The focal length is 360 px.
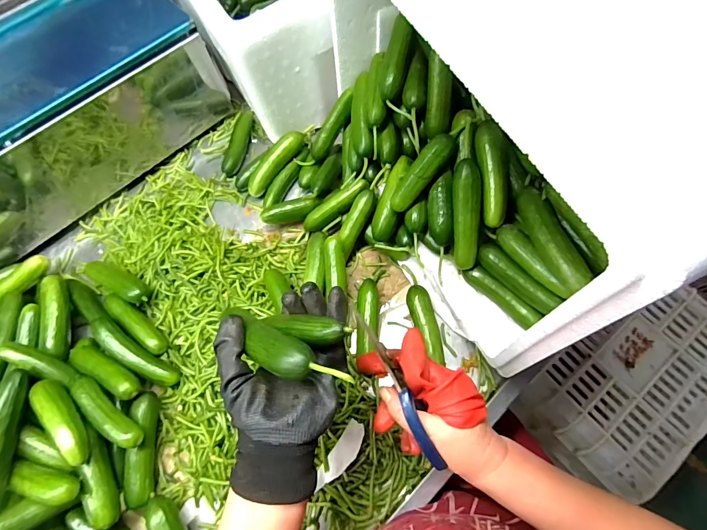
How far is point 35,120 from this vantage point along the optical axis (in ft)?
1.39

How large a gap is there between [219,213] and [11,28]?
1.173 feet

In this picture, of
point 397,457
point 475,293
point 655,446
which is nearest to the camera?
point 397,457

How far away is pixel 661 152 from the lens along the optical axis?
253 millimetres

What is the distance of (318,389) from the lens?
0.947 feet

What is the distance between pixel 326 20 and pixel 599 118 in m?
0.32

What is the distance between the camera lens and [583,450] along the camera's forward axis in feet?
2.08

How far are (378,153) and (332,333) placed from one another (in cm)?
27.4

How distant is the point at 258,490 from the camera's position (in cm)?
25.8

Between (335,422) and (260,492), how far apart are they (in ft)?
0.49

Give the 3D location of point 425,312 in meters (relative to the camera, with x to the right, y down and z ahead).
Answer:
(0.090, 0.059, 0.454)

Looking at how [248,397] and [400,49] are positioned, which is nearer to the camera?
[248,397]

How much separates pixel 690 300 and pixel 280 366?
2.563 feet

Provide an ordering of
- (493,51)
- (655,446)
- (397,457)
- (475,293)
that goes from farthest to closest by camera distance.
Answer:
1. (655,446)
2. (475,293)
3. (397,457)
4. (493,51)

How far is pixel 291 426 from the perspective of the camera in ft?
0.88

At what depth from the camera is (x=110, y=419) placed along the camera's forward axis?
1.278ft

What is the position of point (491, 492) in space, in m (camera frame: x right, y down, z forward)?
(0.115, 0.189, 0.301)

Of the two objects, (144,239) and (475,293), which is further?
(144,239)

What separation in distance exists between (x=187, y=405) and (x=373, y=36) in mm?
512

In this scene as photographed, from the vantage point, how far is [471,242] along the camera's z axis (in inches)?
16.43

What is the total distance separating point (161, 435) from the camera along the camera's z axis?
43.0cm

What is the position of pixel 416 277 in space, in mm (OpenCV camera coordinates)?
(87, 18, 500)

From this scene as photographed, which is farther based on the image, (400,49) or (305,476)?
(400,49)
